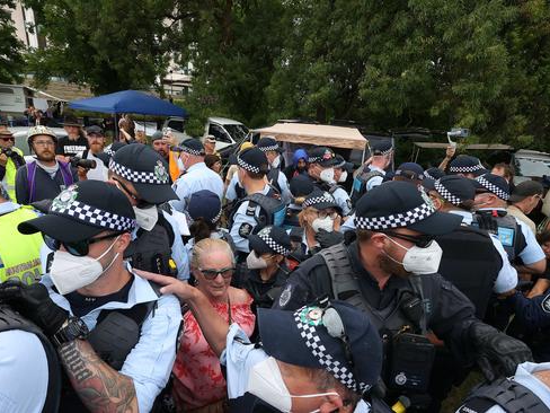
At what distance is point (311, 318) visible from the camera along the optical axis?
1.45 metres

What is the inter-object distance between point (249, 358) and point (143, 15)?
724 inches

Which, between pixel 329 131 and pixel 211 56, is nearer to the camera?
pixel 329 131

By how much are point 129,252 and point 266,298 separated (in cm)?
113

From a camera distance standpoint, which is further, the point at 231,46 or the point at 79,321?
the point at 231,46

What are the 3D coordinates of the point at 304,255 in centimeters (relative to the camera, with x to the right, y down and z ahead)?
(28, 46, 358)

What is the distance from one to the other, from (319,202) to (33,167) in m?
3.45

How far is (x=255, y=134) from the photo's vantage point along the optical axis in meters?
11.1

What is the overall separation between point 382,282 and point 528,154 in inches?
461

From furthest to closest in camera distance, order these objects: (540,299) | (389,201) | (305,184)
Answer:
(305,184) > (540,299) > (389,201)

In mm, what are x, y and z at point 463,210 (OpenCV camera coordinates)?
(1619, 34, 3317)

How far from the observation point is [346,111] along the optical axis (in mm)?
14747

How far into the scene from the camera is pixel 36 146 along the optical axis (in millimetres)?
4508

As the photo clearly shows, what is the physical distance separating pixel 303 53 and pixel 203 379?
1388 centimetres

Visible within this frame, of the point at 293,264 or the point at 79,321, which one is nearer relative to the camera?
the point at 79,321

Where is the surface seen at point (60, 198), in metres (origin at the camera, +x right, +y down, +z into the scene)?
(-0.99, -0.04, 1.75)

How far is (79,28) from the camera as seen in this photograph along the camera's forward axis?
17033mm

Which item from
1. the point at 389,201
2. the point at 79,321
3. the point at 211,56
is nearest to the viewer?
the point at 79,321

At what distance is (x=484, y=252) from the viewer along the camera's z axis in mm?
2779

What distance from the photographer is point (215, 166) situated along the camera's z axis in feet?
22.6

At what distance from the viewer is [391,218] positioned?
6.88 feet

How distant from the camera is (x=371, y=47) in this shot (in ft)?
40.9

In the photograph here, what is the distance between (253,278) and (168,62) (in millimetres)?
17846
